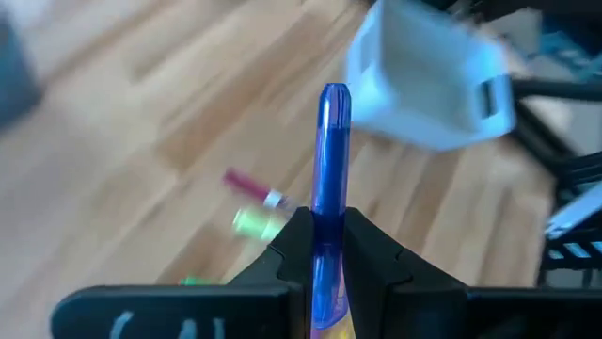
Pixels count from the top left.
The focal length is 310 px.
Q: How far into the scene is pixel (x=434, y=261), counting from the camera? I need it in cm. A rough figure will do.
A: 37 cm or so.
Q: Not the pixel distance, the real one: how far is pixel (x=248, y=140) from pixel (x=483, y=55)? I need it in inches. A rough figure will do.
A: Approximately 13 in.
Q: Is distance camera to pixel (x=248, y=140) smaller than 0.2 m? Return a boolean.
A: False
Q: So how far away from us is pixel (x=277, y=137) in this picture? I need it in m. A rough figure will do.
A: 0.33 m, roughly.
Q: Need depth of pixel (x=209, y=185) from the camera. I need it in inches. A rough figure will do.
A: Around 11 in.
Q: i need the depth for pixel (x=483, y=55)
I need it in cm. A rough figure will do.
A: Maybe 41 cm.
